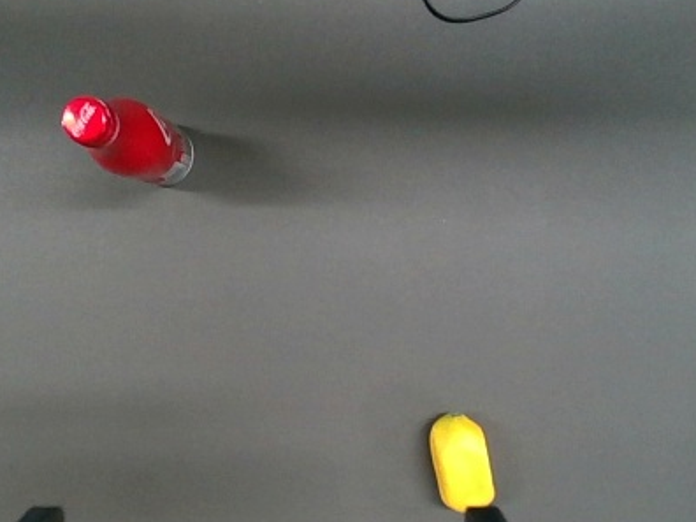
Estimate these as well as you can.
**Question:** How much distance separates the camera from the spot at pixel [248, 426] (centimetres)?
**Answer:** Roughly 61.2 centimetres.

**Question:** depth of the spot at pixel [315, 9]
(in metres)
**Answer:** It's roughly 0.588 metres from the lens.

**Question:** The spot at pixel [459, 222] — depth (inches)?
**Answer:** About 24.0 inches.

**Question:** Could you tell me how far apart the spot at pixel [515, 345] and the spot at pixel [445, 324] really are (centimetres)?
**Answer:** Somewhere around 6.5 centimetres.

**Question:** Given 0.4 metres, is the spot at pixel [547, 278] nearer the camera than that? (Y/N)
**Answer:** N

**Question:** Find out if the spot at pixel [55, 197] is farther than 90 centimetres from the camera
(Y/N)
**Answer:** N

